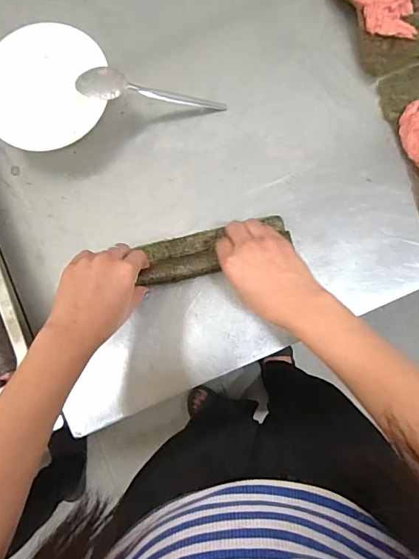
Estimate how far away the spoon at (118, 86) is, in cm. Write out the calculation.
Edge pixels: (75, 81), (226, 107)
Real size across the line of sight ≈ 17.2 cm
Apparent size = √((226 − 75)² + (107 − 81)²) = 153 px
Focal length ≈ 440 px
Distance = focal length × real size ÷ apparent size = 440 × 17.2 ÷ 153 = 49.5 cm
